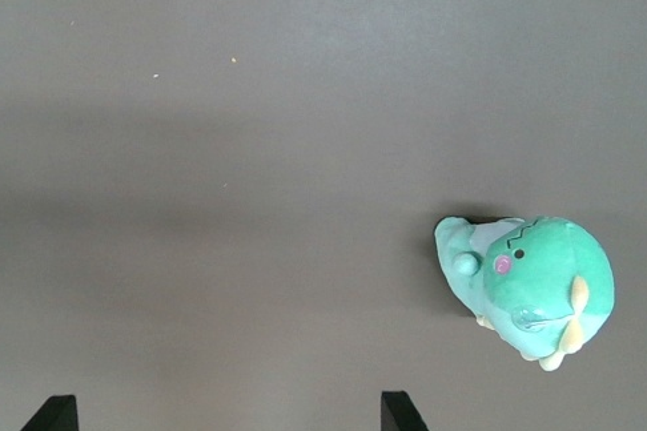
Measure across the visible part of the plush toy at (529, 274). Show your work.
True size ≈ 18.3 cm
Endpoints: (453, 217), (600, 328)
Size in pixels = √((600 - 453)² + (328 - 217)²) = 184 px
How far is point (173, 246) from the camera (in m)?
0.597
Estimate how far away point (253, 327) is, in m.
0.626
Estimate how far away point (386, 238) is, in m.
0.590
